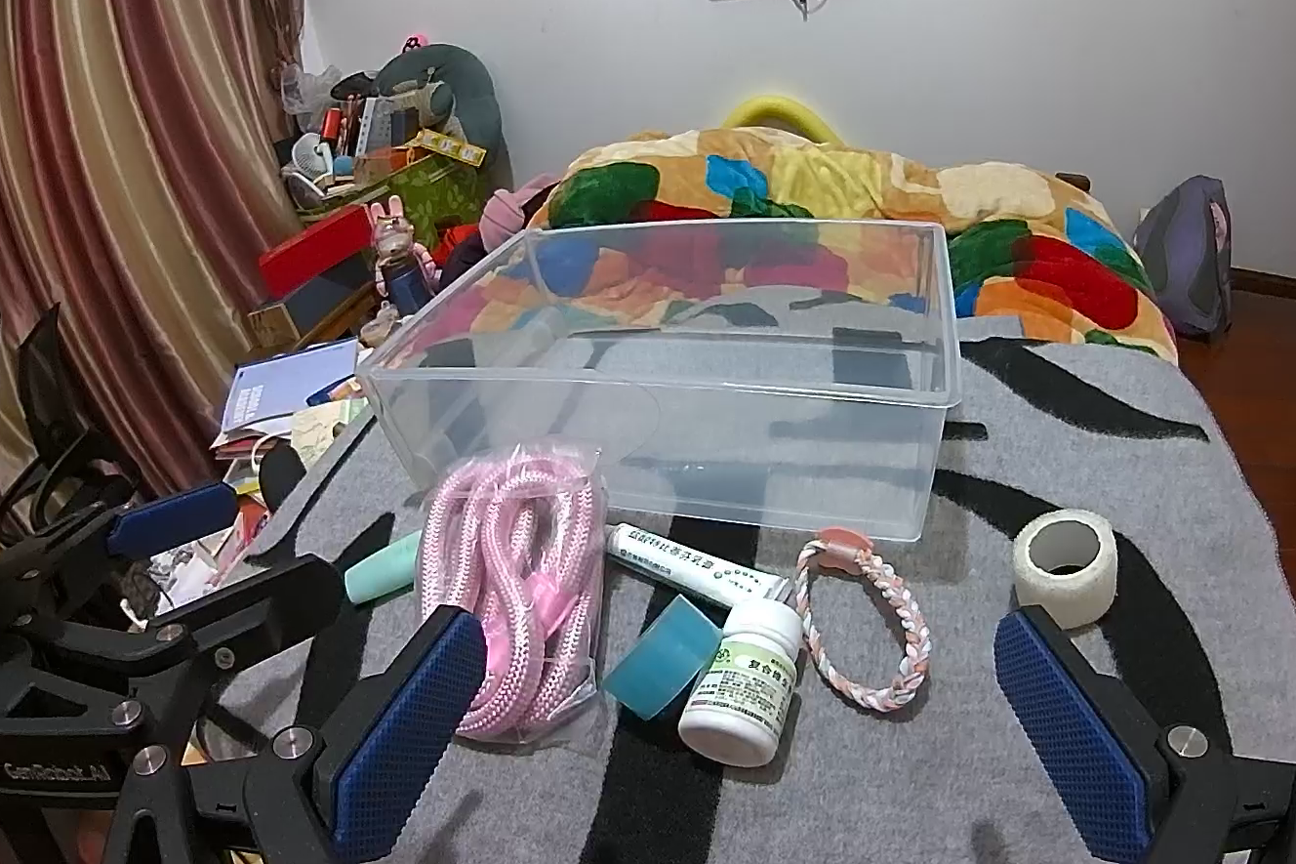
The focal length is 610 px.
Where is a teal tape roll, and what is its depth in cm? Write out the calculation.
Pixel: (659, 660)
Opposite edges: (637, 638), (692, 683)
Size in the image = √((692 - 637)² + (683 - 638)²) = 71 px
Physical size ≈ 2.0 cm
Depth = focal length · physical size / size in the image = 610 · 2.0 / 71 = 17.2 cm
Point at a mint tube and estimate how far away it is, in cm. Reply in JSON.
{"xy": [381, 567], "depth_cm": 23.0}
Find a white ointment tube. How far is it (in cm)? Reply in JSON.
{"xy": [683, 567], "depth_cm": 21.7}
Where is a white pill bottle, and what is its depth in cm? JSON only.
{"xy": [747, 684], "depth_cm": 16.0}
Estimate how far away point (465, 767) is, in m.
0.170
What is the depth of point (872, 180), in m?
0.815
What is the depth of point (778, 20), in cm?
135.4
